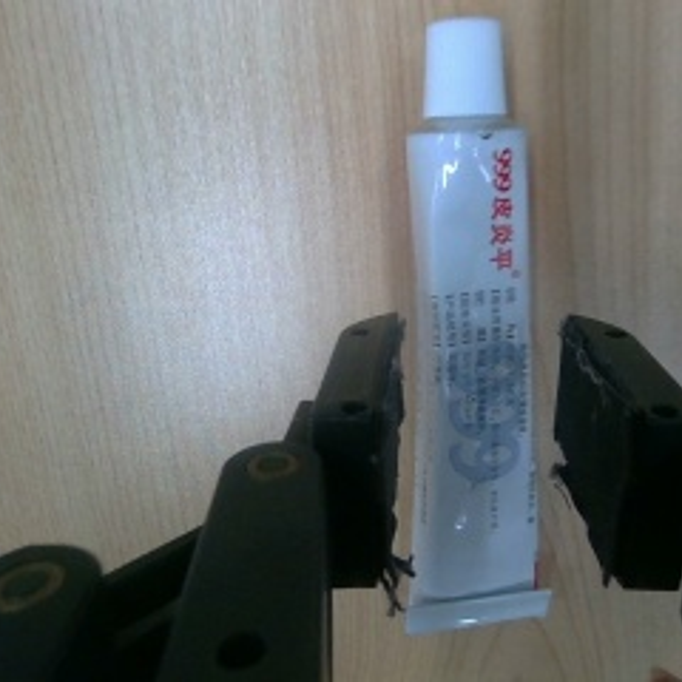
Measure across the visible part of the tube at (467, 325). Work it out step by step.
True span ≈ 2.2 cm
Opposite edges: (416, 325), (529, 325)
Apparent span = 529 - 416 = 113 px
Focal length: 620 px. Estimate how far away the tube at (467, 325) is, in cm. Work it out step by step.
Depth = focal length · true span / apparent span = 620 · 2.2 / 113 = 12.1 cm
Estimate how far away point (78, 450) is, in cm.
14.1
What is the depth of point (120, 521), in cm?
14.6
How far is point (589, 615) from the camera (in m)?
0.16
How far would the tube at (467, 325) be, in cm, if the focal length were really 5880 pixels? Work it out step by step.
Depth = focal length · true span / apparent span = 5880 · 2.2 / 113 = 114.5 cm
